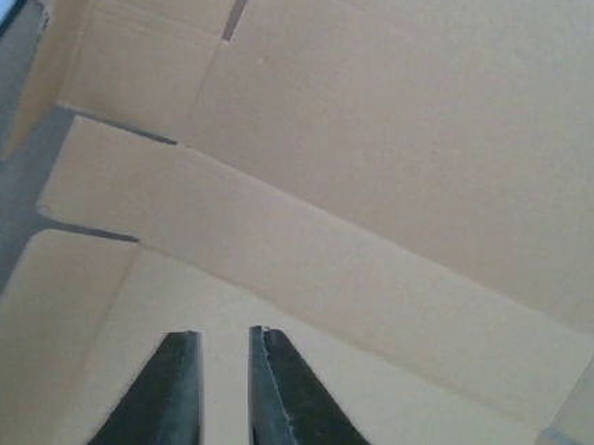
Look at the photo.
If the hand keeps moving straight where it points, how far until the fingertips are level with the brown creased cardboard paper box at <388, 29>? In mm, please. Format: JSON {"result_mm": 176}
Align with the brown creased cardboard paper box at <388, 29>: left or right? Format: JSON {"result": "right"}
